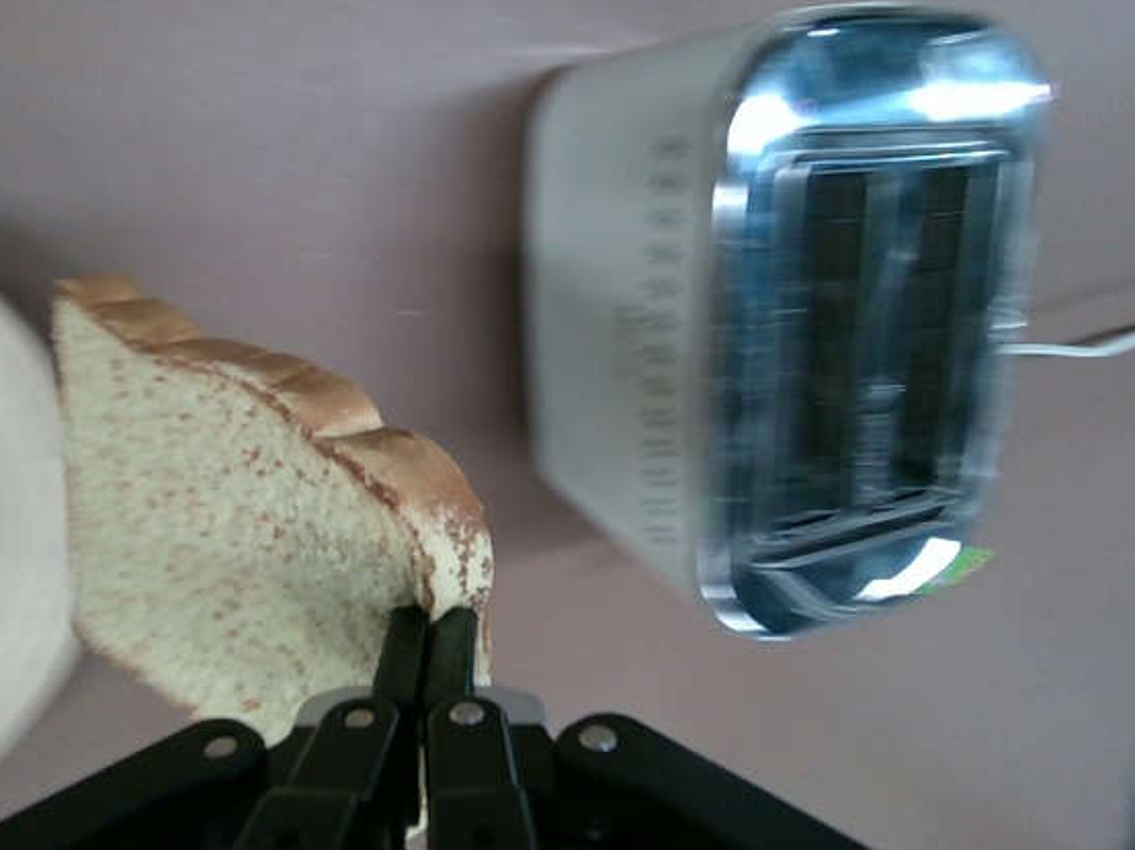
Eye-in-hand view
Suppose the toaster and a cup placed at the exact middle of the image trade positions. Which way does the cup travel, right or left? right
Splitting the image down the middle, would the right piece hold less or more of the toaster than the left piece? more
